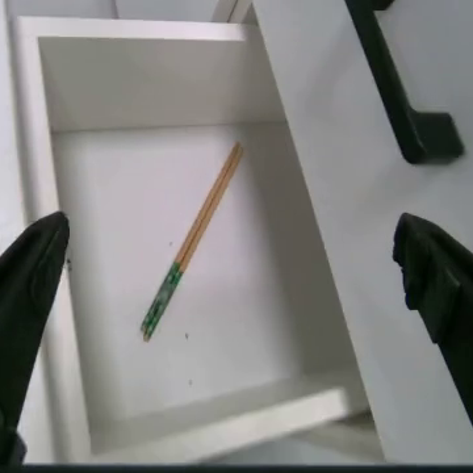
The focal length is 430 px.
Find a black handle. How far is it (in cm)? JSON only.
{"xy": [423, 129], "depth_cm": 18.6}
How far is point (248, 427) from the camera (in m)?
0.284
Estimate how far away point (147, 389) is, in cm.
40.2
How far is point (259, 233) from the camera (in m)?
0.472
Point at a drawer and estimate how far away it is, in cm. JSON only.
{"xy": [146, 92], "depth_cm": 41.3}
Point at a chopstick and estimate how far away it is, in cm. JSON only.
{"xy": [216, 192], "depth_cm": 47.1}
